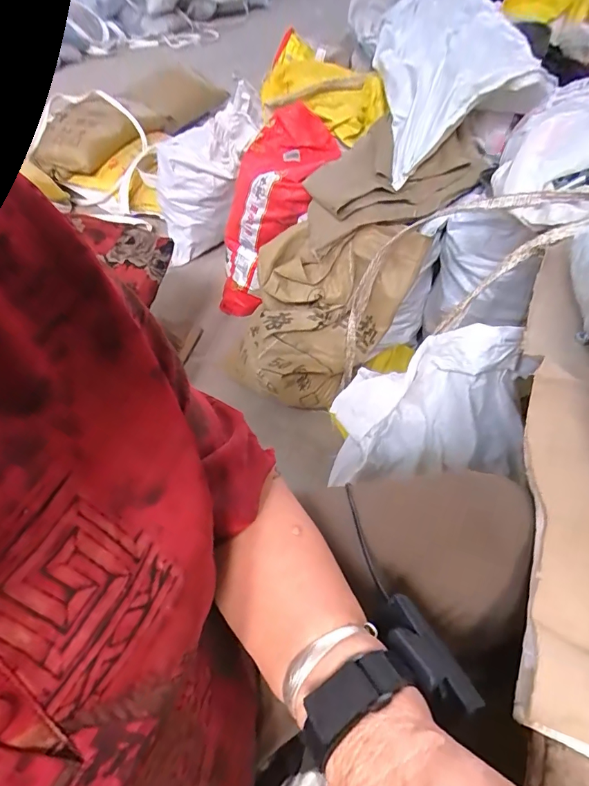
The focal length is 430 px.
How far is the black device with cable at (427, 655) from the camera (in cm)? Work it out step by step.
Opposite edges: (388, 600), (470, 714)
Real size: about 8.2 cm
Apparent size = sqrt((470 - 388)^2 + (714 - 600)^2) = 140 px
Depth = focal length * real size / apparent size = 430 * 8.2 / 140 = 25.2 cm
